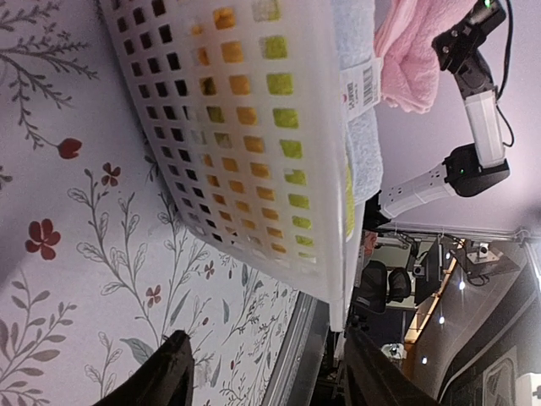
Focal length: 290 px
From the lens, the surface at x=172, y=311 is about 6.8 inches away.
The depth at the surface at x=40, y=75 is 3.2 inches.
The photo places the surface at x=46, y=108 at a depth of 3.5 inches.
Depth-wise, the surface at x=293, y=223 exceeds the surface at x=170, y=380 by 1.4 inches.
From the viewpoint of this photo, the surface at x=282, y=58 is 2.7 inches away.
A straight line from the surface at x=172, y=311 to the surface at x=46, y=108 would be 5.5 inches long.
The surface at x=449, y=320 sits 157.8 inches from the camera.
